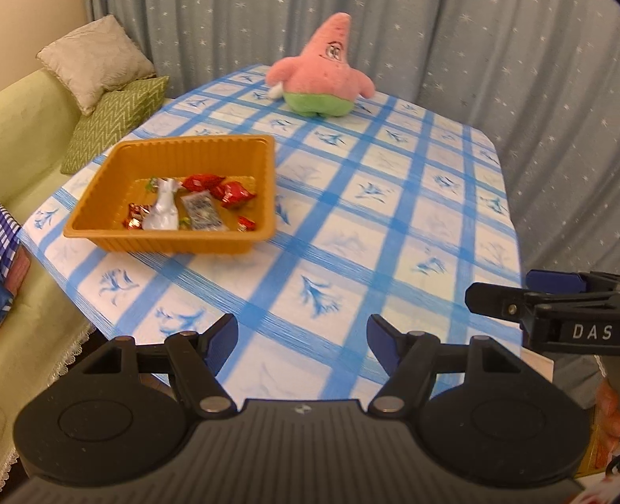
Depth of the pink star plush toy seen at (322, 83) from the viewer in inches? Digits only.
Answer: 20.9
The orange plastic tray seen at (173, 238) and the blue-checked tablecloth seen at (390, 218): which of them is farther from the lens?
Answer: blue-checked tablecloth
Which has the larger distance to the camera, the small printed packet seen at (201, 212) or pixel (283, 122)?
Answer: pixel (283, 122)
Estimate the extra distance from the camera to pixel (396, 59) compared with the silver-white wrapper seen at (162, 210). I need it in inches. Digits only.
Answer: 13.2
